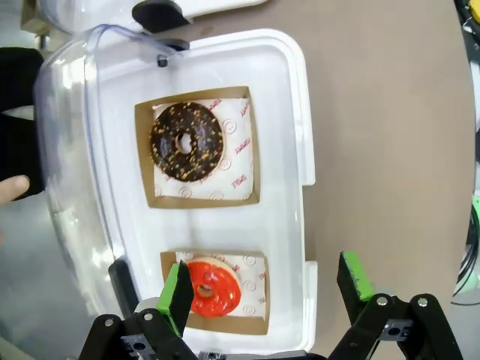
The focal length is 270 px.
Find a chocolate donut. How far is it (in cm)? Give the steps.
Location: (186, 143)
Edge pixels: (186, 103), (186, 181)
Size in the image = 181 − 103 = 78 px
Real size ≈ 9.2 cm
Distance from the camera = focal length × real size ÷ size in the image = 270 × 9.2 ÷ 78 = 31.8 cm
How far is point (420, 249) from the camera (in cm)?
31.8
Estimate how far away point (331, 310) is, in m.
0.36
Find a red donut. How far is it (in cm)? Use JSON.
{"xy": [214, 286], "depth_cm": 33.9}
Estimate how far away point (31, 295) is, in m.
1.84
